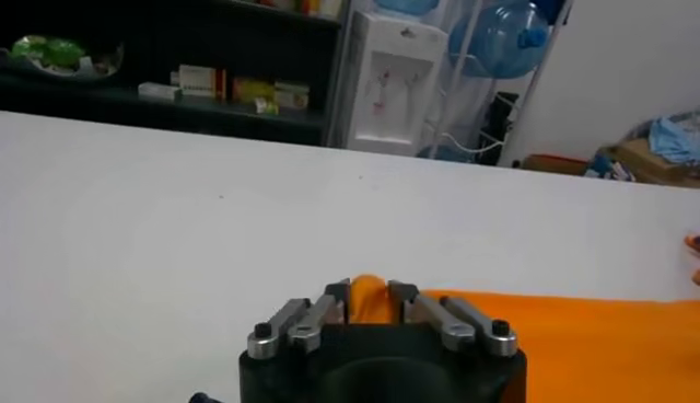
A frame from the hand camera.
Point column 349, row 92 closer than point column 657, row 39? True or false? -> True
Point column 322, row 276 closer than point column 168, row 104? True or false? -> True
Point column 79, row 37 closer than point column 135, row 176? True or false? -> False
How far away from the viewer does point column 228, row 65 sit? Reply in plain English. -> I'd say 5.0 feet.
